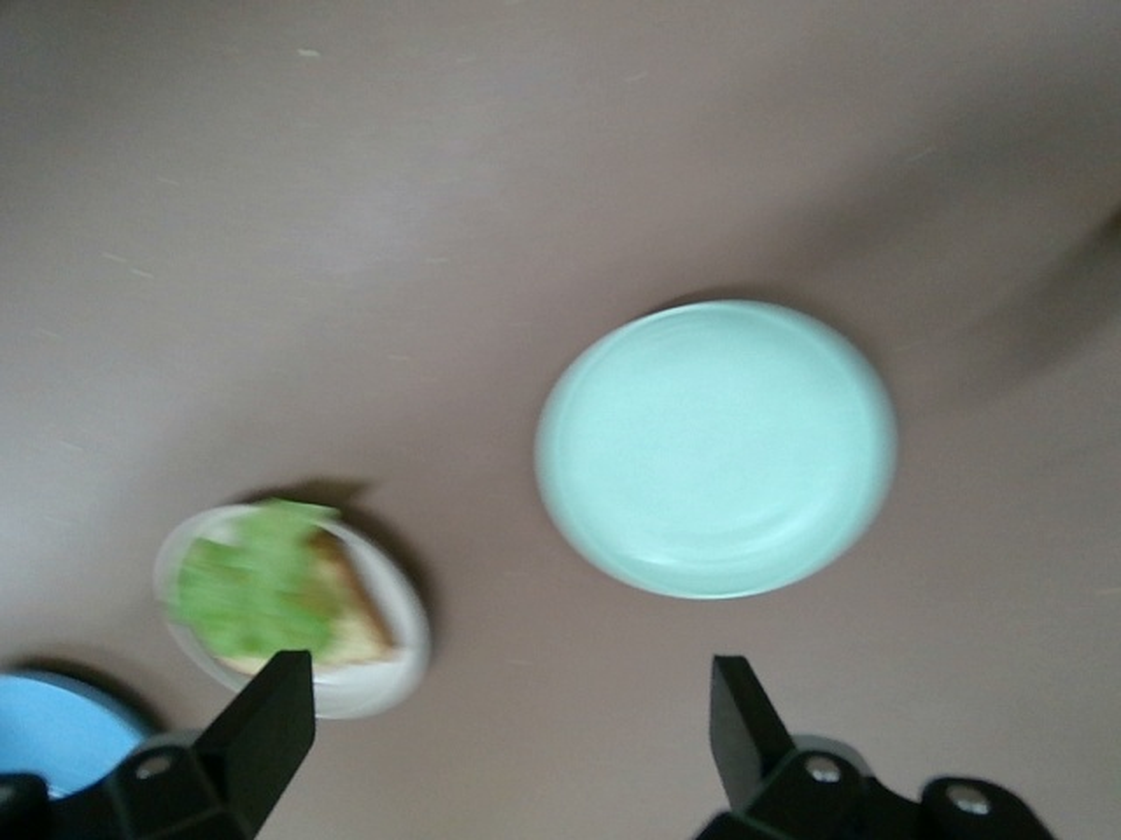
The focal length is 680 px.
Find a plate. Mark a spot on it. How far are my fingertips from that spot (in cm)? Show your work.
Where the fingertips would meet: pixel (520, 669), depth ≈ 16.4 cm
Plate: pixel (719, 438), depth ≈ 41.9 cm
Forward = object depth - fingertip depth = 41.9 - 16.4 = 25.5 cm
Right of the fingertips ≈ 10.6 cm
Down from the fingertips ≈ -5.0 cm
Total distance = sqrt(forward^2 + right^2 + down^2) = sqrt(25.5^2 + 10.6^2 + (-5.0)^2) = 28.1 cm
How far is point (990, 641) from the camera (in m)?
0.463
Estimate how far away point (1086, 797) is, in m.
0.511
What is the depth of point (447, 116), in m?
0.365
